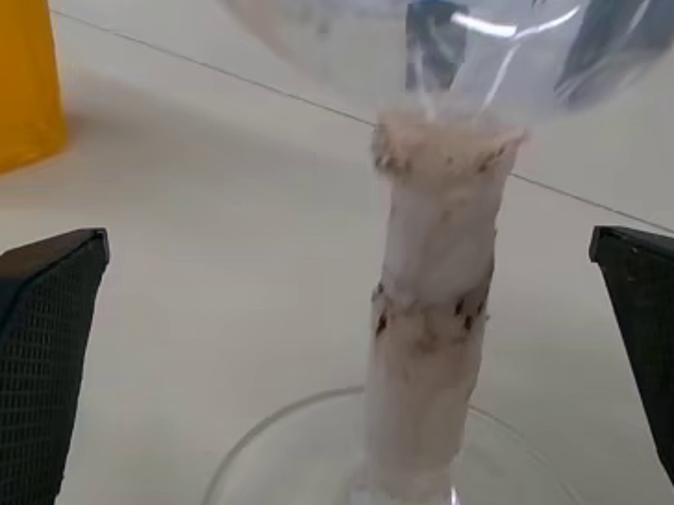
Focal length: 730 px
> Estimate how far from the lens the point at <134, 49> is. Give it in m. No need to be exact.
Measured from the camera, the point at <134, 49> is 0.31 metres away.
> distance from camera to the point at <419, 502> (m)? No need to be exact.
The point at <419, 502> lies at roughly 0.12 metres from the camera.
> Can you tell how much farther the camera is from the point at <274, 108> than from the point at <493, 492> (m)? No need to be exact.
Relative to the camera, the point at <274, 108> is deeper than the point at <493, 492> by 0.13 metres.
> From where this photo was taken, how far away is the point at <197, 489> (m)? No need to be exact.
Measured from the camera, the point at <197, 489> is 0.13 metres away.
